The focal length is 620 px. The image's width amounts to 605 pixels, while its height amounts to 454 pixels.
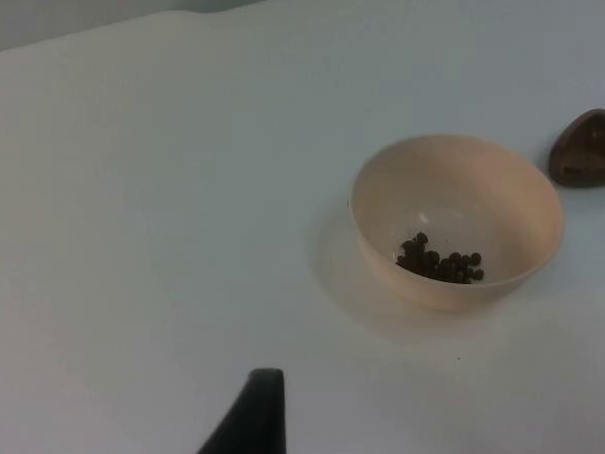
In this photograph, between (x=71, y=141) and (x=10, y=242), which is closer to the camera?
(x=10, y=242)

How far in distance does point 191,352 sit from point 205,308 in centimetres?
3.8

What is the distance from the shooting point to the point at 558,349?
1.452ft

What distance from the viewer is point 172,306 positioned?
1.528ft

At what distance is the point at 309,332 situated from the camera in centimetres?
45.2

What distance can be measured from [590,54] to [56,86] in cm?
55.4

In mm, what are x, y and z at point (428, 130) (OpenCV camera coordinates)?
(119, -91, 595)

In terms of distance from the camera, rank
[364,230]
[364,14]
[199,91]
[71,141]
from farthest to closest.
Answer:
1. [364,14]
2. [199,91]
3. [71,141]
4. [364,230]

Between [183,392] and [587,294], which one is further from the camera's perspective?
[587,294]

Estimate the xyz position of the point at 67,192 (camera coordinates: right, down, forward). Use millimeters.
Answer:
(-202, -29, 542)

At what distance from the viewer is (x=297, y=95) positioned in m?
0.632

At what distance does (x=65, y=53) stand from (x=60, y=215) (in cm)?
23.8

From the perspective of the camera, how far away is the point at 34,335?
17.70 inches

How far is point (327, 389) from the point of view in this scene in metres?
0.423

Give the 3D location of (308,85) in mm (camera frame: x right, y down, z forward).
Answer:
(6, -144, 642)

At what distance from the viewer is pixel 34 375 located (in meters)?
0.429

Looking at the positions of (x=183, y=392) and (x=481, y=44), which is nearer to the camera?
(x=183, y=392)

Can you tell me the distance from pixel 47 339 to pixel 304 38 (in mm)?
423

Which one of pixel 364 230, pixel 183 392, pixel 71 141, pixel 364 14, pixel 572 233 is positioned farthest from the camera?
pixel 364 14

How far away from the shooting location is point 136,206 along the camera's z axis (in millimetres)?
532

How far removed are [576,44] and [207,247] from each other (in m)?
0.465

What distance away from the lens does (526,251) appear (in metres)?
0.464

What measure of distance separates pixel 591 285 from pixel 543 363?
3.29 inches
